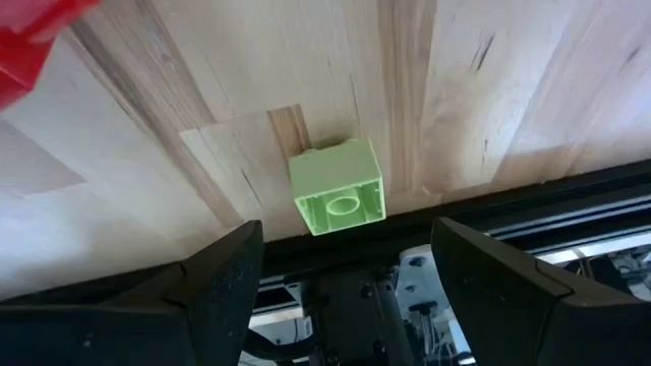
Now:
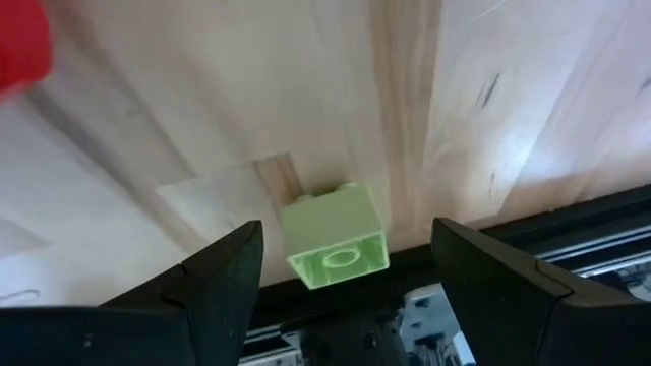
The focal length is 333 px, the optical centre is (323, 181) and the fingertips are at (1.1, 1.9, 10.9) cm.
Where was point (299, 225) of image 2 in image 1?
[305, 174]
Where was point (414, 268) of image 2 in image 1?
[409, 228]
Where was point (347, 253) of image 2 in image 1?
[348, 200]
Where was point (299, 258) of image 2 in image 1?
[304, 201]
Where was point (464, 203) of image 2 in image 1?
[458, 169]
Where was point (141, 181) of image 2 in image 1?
[169, 124]
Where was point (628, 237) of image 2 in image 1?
[614, 210]
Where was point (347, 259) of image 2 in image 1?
[348, 207]
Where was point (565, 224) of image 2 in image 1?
[553, 195]
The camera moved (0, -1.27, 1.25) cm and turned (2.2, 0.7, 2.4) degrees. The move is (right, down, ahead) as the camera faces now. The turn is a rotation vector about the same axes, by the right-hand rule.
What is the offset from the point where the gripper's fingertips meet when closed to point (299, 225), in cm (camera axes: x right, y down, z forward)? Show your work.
Same point in image 1: (305, 174)
Lens distortion: small
With the camera's turn undone = (305, 174) rotated by (-2.2, -0.7, -2.4) degrees = (301, 188)
Disparity in y = 188 - 225 = -37 px
Pixels from centre = 188 - 181 = 7 px
Depth = (focal length * move down - pixels from centre * move ahead) / disparity = (333 * (-1.27) - 7 * 1.25) / (-37) = (-422.91 - 8.75) / (-37) = -431.66 / (-37) = 11.7 cm
Right of the camera = (x - centre x) * depth / focal length = (299 - 323) * 11.7 / 333 = -0.8 cm
Down from the camera = (y - centre y) * depth / focal length = (225 - 181) * 11.7 / 333 = 1.5 cm
Offset = (right, down, depth) - fingertips = (-0.8, 1.5, 11.7) - (1.1, 1.9, 10.9) = (-1.9, -0.4, 0.8) cm
Between the fingers? maybe
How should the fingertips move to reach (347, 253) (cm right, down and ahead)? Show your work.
Same point in image 1: (348, 200)
Lens distortion: small
With the camera's turn undone = (348, 200) rotated by (-2.2, -0.7, -2.4) degrees = (345, 212)
Disparity in y = 212 - 253 = -41 px
Pixels from centre = 212 - 181 = 31 px
Depth = (focal length * move down - pixels from centre * move ahead) / disparity = (333 * (-1.27) - 31 * 1.25) / (-41) = (-422.91 - 38.75) / (-41) = -461.66 / (-41) = 11.3 cm
Right of the camera = (x - centre x) * depth / focal length = (347 - 323) * 11.3 / 333 = 0.8 cm
Down from the camera = (y - centre y) * depth / focal length = (253 - 181) * 11.3 / 333 = 2.4 cm
Offset = (right, down, depth) - fingertips = (0.8, 2.4, 11.3) - (1.1, 1.9, 10.9) = (-0.3, 0.5, 0.4) cm
Between the fingers? yes
